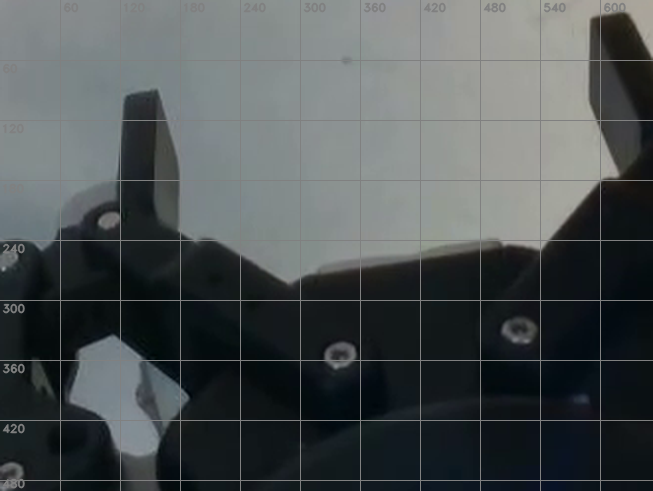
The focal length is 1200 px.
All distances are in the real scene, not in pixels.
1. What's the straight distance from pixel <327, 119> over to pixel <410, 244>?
71 mm
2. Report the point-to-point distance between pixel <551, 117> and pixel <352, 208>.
82 mm
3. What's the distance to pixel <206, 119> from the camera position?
442 mm
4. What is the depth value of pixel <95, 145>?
444 mm
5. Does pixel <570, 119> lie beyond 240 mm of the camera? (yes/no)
yes
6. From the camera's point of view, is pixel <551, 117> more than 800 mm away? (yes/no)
no
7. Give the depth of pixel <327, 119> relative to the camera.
447 mm
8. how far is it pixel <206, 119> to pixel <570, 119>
135 mm
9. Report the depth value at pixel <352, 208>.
476 mm
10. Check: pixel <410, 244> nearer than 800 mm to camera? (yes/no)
yes
